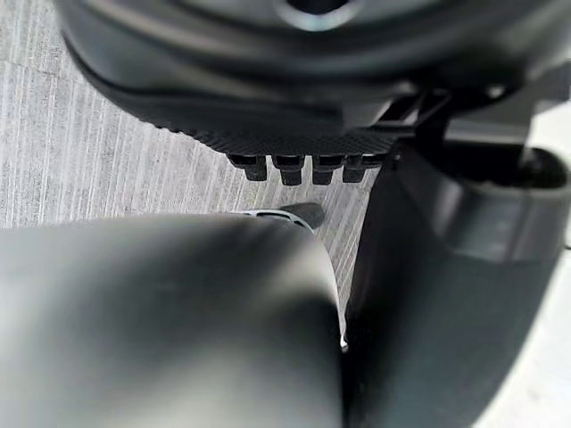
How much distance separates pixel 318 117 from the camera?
0.060 meters

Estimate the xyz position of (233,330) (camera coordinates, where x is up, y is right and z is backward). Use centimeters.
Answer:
(-2.3, -1.5, -6.0)

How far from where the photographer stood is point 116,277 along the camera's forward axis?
65mm

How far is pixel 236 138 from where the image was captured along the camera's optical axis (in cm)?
7.8

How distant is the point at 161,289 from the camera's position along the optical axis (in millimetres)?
66

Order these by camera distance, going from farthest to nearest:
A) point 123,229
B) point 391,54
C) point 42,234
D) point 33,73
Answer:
1. point 33,73
2. point 42,234
3. point 123,229
4. point 391,54

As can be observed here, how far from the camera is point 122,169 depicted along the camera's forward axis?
2.052ft

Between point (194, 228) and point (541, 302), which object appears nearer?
point (541, 302)

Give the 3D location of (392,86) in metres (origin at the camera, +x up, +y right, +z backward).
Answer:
(0.027, 0.018, -0.051)

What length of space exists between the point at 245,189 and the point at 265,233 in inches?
21.85

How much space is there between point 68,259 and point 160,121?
0.040m

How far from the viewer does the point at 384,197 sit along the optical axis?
0.061m

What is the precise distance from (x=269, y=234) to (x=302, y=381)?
0.044m

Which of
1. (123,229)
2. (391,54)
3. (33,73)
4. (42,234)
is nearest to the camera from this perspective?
(391,54)

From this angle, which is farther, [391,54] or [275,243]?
[275,243]

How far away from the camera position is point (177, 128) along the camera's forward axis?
74 mm

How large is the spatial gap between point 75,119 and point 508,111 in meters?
0.810

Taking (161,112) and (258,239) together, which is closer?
(161,112)

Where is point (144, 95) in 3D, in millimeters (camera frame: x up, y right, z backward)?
(28, -33, -57)

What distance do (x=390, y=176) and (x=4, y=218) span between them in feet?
3.205

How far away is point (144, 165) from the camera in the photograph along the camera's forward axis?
62.1 centimetres

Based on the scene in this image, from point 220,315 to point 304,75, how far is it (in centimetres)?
5.4

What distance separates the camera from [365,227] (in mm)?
70
